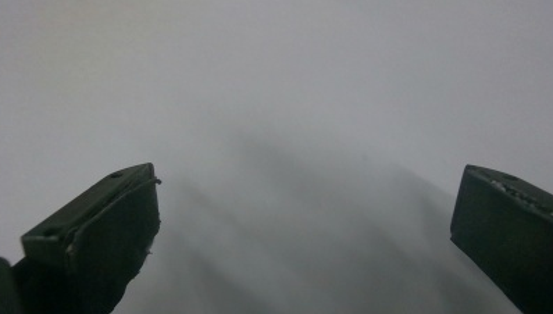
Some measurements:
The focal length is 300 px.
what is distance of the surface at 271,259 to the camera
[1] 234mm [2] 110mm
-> [2]
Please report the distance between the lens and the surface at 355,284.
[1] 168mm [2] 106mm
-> [2]
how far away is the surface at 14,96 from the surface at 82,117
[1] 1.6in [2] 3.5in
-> [1]
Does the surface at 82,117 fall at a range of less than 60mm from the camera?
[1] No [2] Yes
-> [1]
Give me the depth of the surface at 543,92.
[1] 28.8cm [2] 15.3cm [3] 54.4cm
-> [2]
